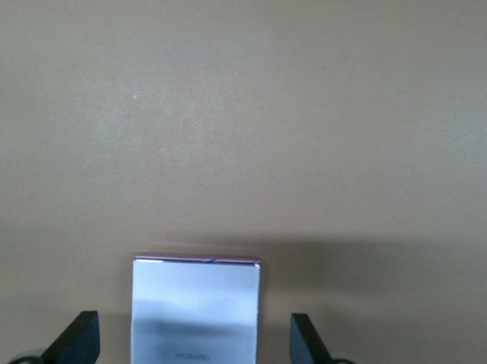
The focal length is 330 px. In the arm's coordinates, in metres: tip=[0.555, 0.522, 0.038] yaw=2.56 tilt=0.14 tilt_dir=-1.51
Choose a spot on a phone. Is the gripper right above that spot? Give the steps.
Phone: pixel (195, 328)
Spot straight below the gripper: (203, 307)
Gap right in the picture ≈ -0.005 m
Gap up in the picture ≈ -0.011 m
Picture right, in the arm's axes = (cos(yaw), sin(yaw)) = (cos(2.56), sin(2.56)) = (-0.836, 0.549)
Picture up, in the arm's axes = (-sin(yaw), cos(yaw)) = (-0.549, -0.836)
Move = gap right × picture right + gap up × picture up = -0.005 × (-0.836, 0.549) + (-0.011) × (-0.549, -0.836) = (0.010, 0.006) m
Target = tip + move = (0.555, 0.522) + (0.010, 0.006) = (0.565, 0.528) m
Length of the move = √(0.010² + 0.006²) = 0.012 m
Lined up (within 0.02 m)? 0.012 < 0.02, so yes
